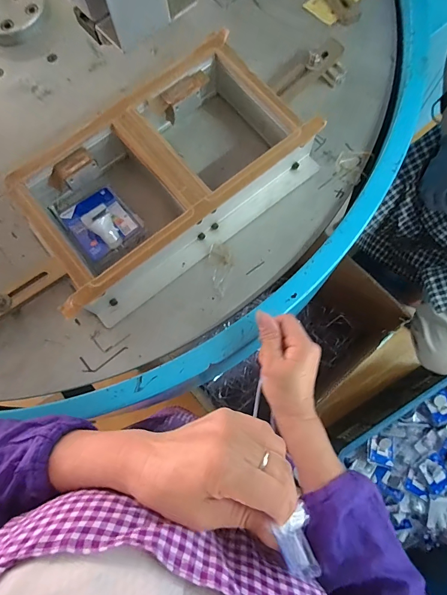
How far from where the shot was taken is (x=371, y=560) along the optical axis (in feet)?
0.936

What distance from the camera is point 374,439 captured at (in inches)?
40.25

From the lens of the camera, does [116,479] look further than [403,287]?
No

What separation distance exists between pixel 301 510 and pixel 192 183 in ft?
1.182

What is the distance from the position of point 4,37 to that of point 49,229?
15.08 inches

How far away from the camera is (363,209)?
45.0cm

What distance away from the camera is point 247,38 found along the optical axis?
56.7cm

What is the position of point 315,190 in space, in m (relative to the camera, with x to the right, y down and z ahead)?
(0.126, -0.145, 0.485)

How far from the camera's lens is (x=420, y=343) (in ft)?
2.706

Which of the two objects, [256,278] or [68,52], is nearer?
[256,278]

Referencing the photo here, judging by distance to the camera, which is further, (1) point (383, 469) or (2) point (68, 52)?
(1) point (383, 469)

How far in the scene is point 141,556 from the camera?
0.651 ft

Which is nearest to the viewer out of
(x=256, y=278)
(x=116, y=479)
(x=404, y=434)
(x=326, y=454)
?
(x=116, y=479)

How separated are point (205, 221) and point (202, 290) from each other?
0.093 m

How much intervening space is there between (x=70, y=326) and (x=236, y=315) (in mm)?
212

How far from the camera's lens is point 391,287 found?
120.9cm

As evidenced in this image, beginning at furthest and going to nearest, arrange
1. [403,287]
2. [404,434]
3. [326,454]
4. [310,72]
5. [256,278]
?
[403,287] → [404,434] → [310,72] → [256,278] → [326,454]

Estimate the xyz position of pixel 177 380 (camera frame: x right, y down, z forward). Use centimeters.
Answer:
(-5.4, 9.8, 40.3)

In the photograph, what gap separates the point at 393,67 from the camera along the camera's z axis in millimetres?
538

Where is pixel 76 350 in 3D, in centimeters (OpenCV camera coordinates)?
(-18.7, 6.8, 43.9)

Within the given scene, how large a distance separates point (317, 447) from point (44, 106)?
23.98 inches

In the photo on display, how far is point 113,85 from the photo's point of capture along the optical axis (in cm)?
55.8

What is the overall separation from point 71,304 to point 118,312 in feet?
0.226
